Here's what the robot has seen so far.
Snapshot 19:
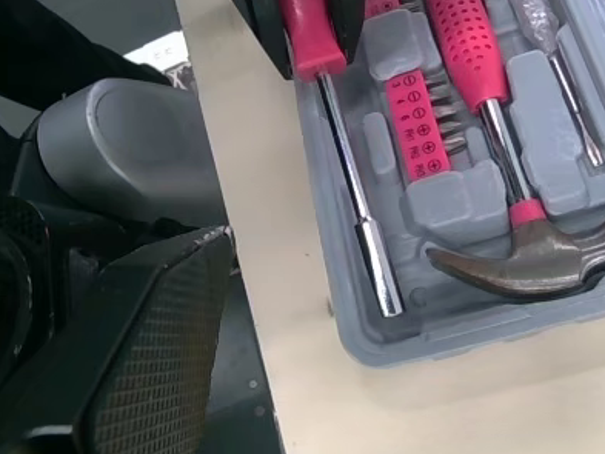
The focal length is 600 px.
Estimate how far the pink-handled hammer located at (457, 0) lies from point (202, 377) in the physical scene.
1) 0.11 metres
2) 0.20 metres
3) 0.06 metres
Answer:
2
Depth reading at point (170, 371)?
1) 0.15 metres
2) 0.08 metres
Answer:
2
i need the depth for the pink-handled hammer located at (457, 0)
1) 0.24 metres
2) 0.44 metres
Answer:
1
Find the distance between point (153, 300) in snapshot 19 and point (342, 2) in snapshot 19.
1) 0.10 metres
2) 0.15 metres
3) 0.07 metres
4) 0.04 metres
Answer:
2
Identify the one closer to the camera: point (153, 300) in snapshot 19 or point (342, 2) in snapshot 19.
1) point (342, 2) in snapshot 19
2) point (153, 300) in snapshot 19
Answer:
2
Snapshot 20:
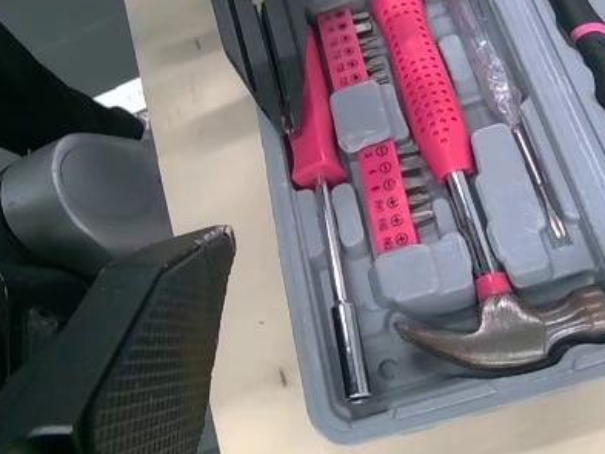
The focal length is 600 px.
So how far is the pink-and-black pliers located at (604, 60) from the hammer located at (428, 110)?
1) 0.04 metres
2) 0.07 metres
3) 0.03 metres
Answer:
2
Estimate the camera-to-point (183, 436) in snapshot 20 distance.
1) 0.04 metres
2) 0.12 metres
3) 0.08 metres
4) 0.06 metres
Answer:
3
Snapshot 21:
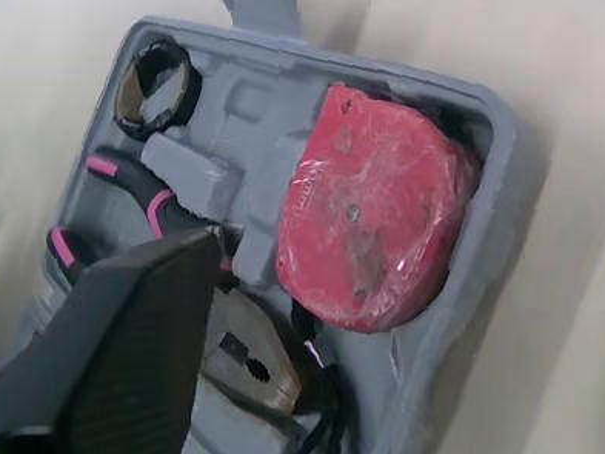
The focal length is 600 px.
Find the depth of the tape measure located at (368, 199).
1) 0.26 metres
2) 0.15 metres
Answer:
2
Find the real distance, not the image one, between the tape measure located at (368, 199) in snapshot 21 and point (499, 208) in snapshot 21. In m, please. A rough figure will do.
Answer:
0.03 metres
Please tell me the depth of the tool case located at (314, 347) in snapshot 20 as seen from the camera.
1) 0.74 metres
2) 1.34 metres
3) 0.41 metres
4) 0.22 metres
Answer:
4
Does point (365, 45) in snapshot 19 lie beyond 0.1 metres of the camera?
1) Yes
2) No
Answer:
1
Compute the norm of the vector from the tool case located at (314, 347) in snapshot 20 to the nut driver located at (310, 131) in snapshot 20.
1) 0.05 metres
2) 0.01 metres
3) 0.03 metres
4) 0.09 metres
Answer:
4
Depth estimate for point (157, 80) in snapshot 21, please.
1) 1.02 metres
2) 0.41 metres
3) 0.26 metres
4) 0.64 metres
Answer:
3
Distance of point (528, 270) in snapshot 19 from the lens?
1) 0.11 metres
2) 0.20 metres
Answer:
2
